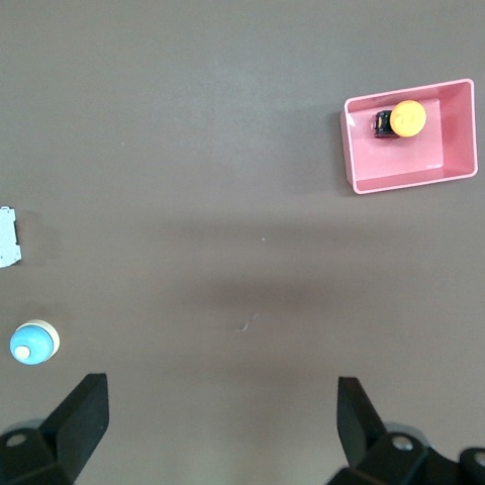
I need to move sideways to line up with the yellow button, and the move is 18.5 centimeters to the right.
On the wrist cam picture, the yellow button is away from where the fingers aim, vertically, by 16.6 centimeters up.
